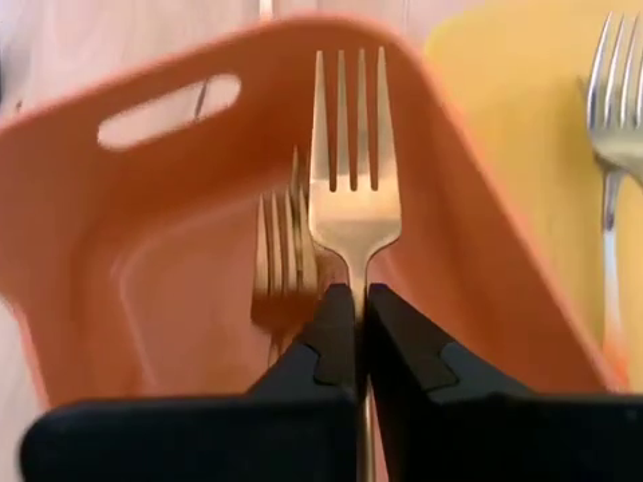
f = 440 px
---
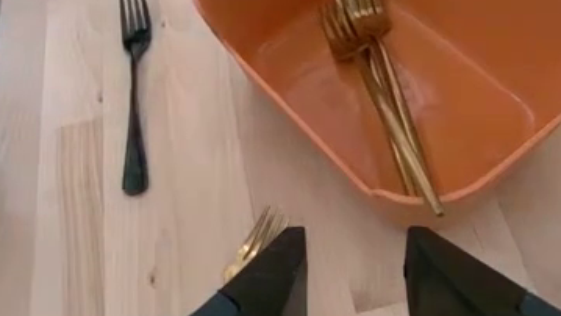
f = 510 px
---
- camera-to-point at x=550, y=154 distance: 29.1 cm
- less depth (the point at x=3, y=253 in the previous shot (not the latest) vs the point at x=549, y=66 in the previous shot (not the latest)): the point at x=3, y=253 in the previous shot (not the latest)
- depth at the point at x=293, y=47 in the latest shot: 35.8 cm
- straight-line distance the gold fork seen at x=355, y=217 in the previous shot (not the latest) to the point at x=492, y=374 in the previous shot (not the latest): 5.4 cm
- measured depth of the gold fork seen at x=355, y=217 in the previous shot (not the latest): 11.0 cm
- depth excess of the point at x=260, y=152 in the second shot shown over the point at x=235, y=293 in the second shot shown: 25.1 cm
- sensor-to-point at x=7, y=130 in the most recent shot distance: 37.5 cm
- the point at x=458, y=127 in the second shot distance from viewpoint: 30.6 cm
